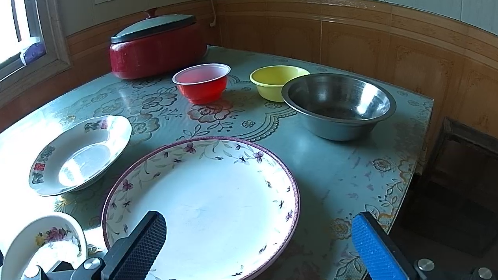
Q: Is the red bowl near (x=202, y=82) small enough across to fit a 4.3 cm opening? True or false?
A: false
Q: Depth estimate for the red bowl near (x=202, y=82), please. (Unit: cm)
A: 41.7 cm
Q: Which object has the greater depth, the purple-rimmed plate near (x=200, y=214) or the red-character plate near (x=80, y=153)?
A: the red-character plate
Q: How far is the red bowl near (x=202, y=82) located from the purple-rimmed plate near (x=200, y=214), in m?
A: 0.259 m
